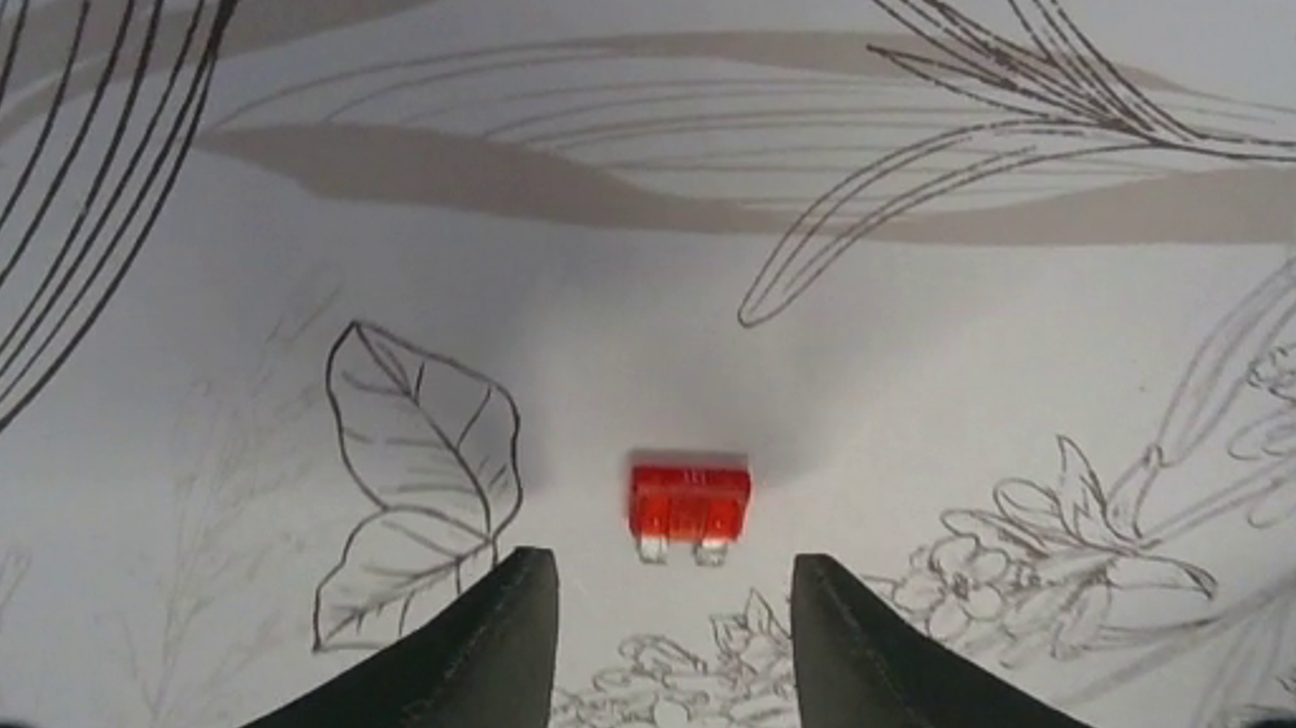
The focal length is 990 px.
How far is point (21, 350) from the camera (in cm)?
14.2
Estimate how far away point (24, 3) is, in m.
0.12
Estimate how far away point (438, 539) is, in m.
0.16
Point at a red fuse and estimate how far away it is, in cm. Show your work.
Location: (690, 504)
Endpoints: (629, 510), (742, 515)
Size in pixels = √((742 - 629)² + (515 - 510)²) = 113 px
Actual size ≈ 1.9 cm
Depth = focal length · actual size / size in pixels = 990 · 1.9 / 113 = 16.6 cm
